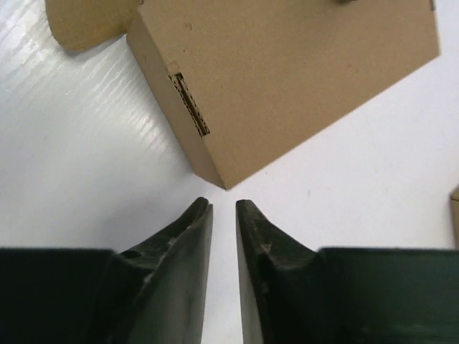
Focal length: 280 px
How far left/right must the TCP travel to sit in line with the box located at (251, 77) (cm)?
1.4 centimetres right
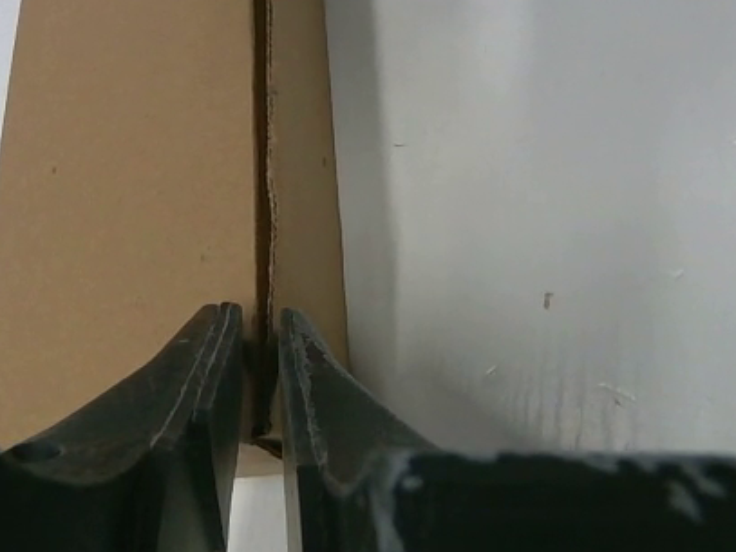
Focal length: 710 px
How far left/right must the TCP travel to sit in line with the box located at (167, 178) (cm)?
2.4 centimetres left
